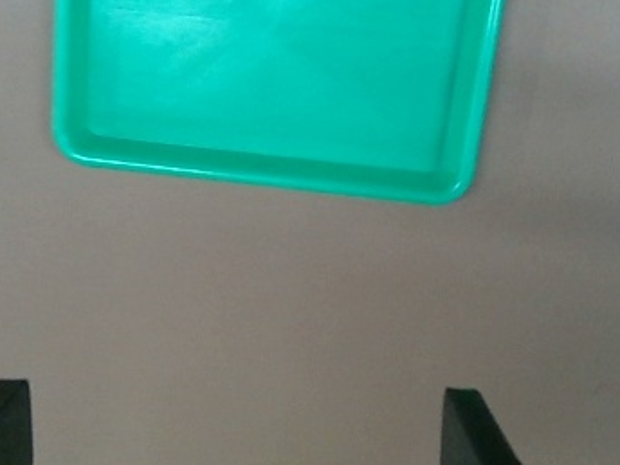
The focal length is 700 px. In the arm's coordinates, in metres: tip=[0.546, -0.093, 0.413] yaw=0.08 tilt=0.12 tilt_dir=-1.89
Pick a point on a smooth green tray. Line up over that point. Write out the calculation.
Smooth green tray: at (278, 17)
Going straight down, the gripper lands at: (293, 137)
Offset right in the image: about -0.009 m
Offset up in the image: about 0.097 m
Image right, in the arm's axes = (cos(yaw), sin(yaw)) = (cos(0.08), sin(0.08)) = (0.997, 0.080)
Image up, in the arm's axes = (-sin(yaw), cos(yaw)) = (-0.080, 0.997)
Move = offset right * image right + offset up * image up = -0.009 * (0.997, 0.080) + 0.097 * (-0.080, 0.997) = (-0.017, 0.096) m
New position = tip + move = (0.546, -0.093) + (-0.017, 0.096) = (0.529, 0.003) m
Distance to move = sqrt((-0.017)^2 + 0.096^2) = 0.097 m
Lined up already (within 0.02 m)? 0.097 >= 0.02, so no
